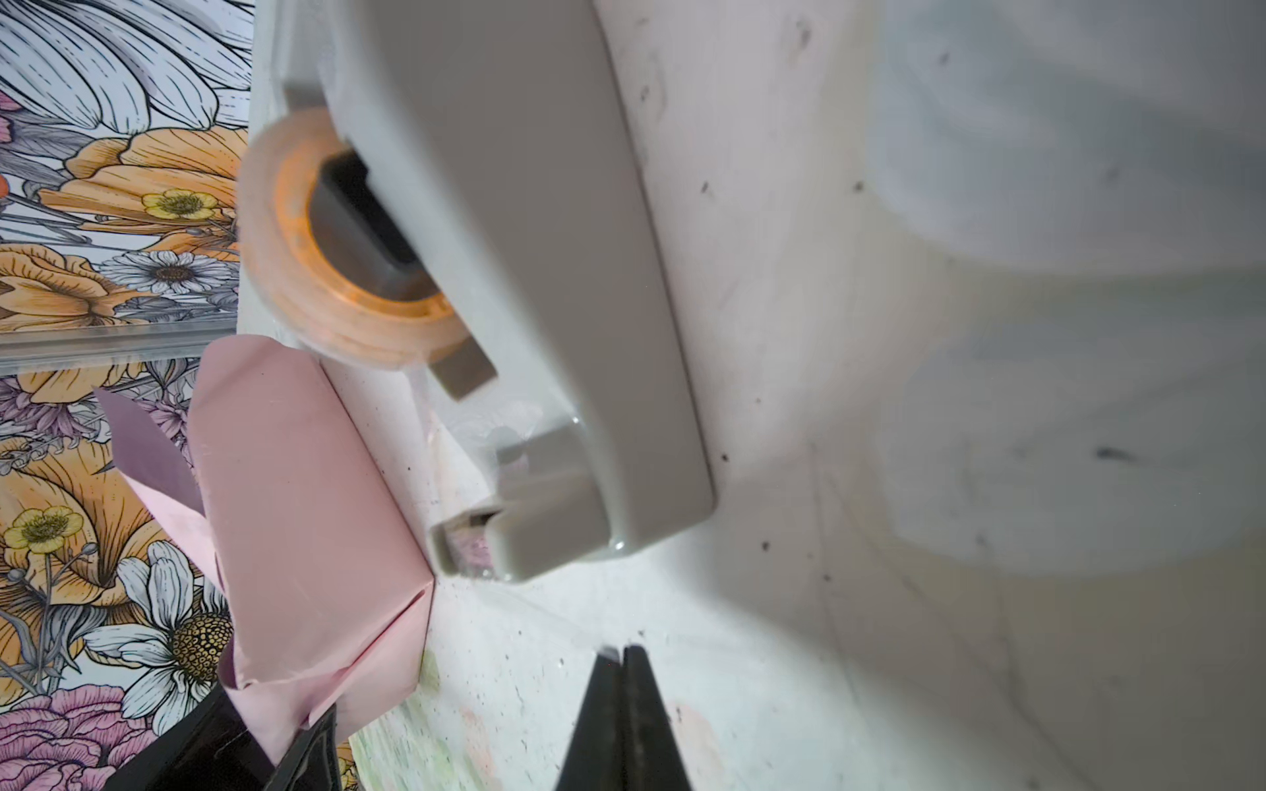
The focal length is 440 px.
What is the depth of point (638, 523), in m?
0.081
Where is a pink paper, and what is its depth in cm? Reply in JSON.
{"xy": [301, 539], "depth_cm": 21.6}
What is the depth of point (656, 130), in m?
0.084
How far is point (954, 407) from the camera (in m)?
0.062
